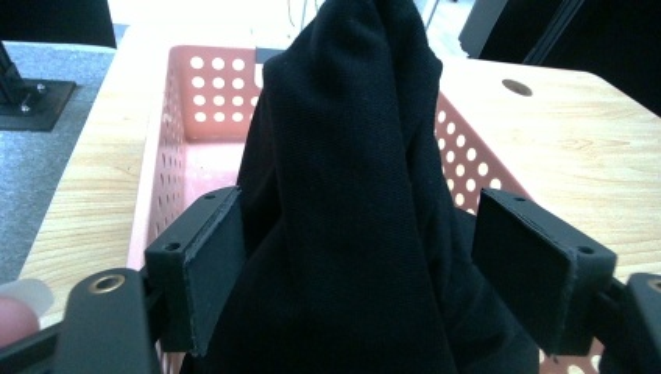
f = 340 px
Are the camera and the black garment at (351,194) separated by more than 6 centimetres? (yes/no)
yes
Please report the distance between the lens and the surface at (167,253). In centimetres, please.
6.5 centimetres, roughly.
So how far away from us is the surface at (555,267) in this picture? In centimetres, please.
6.9 centimetres, roughly.
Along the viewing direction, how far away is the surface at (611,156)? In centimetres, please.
The depth is 43.0 centimetres.
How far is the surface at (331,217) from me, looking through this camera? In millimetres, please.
Its depth is about 88 millimetres.
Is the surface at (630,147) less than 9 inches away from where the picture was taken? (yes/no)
no
